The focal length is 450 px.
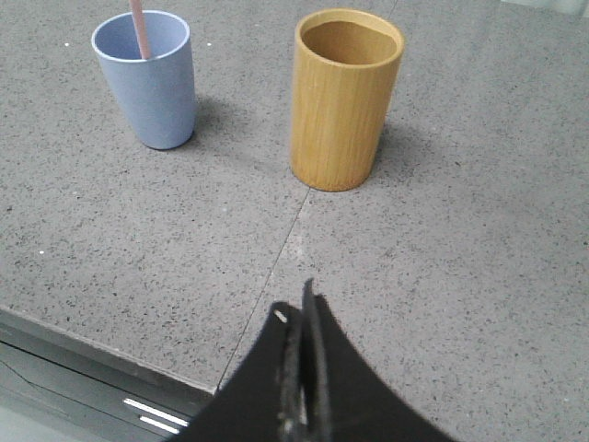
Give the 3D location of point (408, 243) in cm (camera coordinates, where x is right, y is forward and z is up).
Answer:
(9.8, 38.1, -2.8)

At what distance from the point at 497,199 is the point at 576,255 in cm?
7.7

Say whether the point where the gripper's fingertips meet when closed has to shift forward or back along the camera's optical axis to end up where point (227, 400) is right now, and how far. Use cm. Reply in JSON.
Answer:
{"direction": "back", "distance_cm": 4.5}

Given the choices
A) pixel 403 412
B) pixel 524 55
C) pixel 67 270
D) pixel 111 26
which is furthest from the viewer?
pixel 524 55

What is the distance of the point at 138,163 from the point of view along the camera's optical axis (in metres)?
0.43

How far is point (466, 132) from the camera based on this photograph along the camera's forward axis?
0.47 m

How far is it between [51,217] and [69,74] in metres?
0.21

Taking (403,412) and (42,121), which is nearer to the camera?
(403,412)

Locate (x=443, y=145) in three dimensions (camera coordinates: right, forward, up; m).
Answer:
(0.153, 0.458, 0.065)

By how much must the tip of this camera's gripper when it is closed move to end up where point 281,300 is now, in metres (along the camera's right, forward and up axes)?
(-0.011, 0.227, -0.036)

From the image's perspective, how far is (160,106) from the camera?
0.39 metres

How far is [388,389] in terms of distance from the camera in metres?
0.07

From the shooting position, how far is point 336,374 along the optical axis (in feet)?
0.26

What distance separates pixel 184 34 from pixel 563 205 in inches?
14.48

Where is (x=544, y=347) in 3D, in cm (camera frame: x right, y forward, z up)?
(18.1, 32.7, -9.8)

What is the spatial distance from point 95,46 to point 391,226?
282mm

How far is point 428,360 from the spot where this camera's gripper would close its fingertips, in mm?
233

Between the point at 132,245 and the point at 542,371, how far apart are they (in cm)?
31.8

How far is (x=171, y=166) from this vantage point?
42.8 centimetres

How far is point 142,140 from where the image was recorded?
1.431ft

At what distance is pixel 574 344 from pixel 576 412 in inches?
1.97

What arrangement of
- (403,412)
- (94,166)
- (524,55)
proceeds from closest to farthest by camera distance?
(403,412)
(94,166)
(524,55)

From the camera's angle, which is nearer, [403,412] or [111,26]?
[403,412]

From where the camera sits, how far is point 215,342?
322mm

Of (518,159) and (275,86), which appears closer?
(518,159)

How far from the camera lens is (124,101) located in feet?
1.28

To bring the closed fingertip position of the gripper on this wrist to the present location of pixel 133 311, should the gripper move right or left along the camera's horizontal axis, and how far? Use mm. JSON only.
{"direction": "left", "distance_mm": 119}
